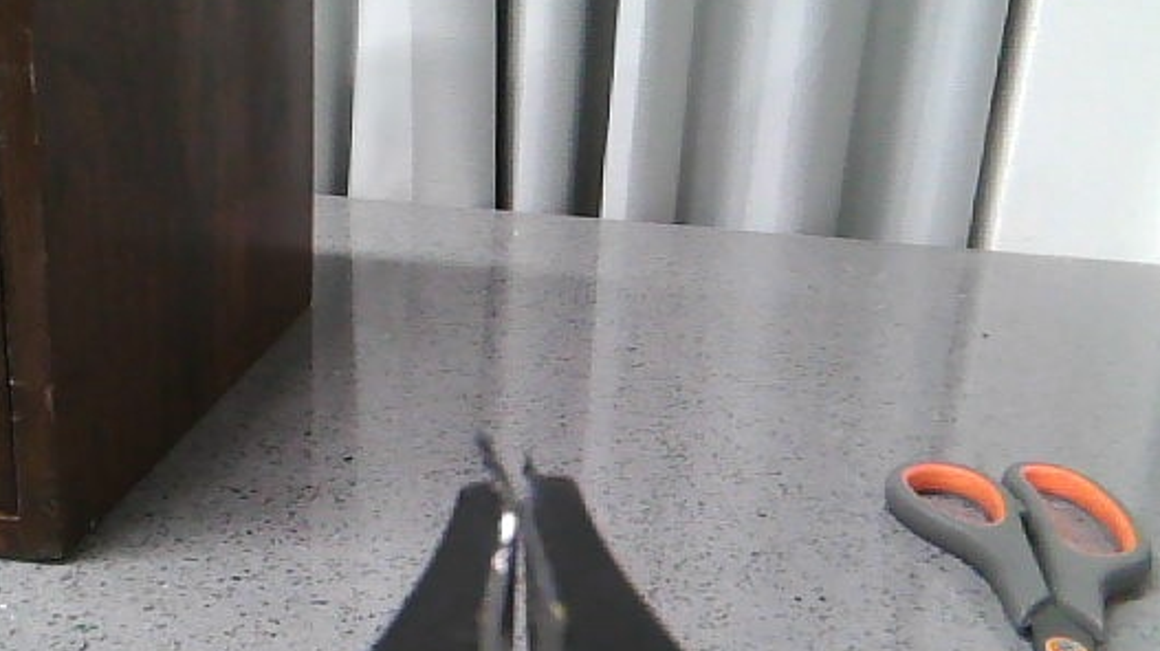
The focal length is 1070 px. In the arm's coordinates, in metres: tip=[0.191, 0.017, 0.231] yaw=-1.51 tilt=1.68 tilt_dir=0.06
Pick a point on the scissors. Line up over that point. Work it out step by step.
Scissors: at (1042, 572)
Going straight down, the gripper lands: below the image
Error right in the image ≈ 0.166 m
Error up in the image ≈ 0.192 m
Image right, in the arm's axes = (cos(yaw), sin(yaw)) = (cos(-1.51), sin(-1.51)) = (0.061, -0.998)
Image up, in the arm's axes = (-sin(yaw), cos(yaw)) = (0.998, 0.061)
Move = error right × image right + error up × image up = 0.166 × (0.061, -0.998) + 0.192 × (0.998, 0.061) = (0.202, -0.154) m
Target = tip + move = (0.191, 0.017) + (0.202, -0.154) = (0.393, -0.137) m
Length of the move = √(0.202² + (-0.154)²) = 0.254 m
Lined up already (within 0.02 m)? 0.254 ≥ 0.02, so no
